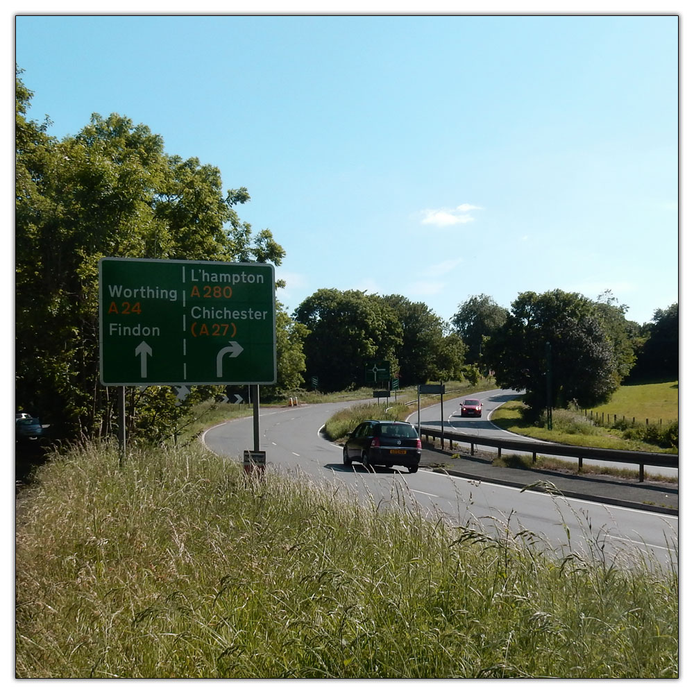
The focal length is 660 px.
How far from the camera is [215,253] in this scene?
23453 millimetres

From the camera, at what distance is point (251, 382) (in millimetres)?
10789

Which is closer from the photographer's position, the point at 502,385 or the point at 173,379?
the point at 173,379

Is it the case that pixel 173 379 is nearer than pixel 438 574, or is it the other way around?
pixel 438 574

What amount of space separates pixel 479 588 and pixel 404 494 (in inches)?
115

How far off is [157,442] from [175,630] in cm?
1312

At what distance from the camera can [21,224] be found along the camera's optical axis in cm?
1506

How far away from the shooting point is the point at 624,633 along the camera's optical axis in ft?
13.2

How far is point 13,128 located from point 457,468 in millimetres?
18533

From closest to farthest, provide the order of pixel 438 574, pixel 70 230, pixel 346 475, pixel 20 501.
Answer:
1. pixel 438 574
2. pixel 20 501
3. pixel 70 230
4. pixel 346 475

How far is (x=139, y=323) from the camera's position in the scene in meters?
10.9

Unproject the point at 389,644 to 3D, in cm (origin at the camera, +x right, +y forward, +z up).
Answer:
(26, 405, -184)

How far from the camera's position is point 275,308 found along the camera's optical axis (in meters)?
11.2

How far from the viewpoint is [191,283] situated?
10961 millimetres

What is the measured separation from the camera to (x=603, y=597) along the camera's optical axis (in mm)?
4426

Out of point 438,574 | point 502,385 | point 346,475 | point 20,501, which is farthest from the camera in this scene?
point 502,385

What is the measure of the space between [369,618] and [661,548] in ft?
21.4

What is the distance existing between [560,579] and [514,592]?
0.39 metres

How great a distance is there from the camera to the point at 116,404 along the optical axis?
17453 mm

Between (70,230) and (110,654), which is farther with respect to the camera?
(70,230)

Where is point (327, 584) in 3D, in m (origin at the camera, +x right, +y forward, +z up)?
(-0.14, 4.78, -1.73)

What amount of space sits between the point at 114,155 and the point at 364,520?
15.6 metres

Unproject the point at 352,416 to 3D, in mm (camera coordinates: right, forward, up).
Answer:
(392, 43500, -4629)
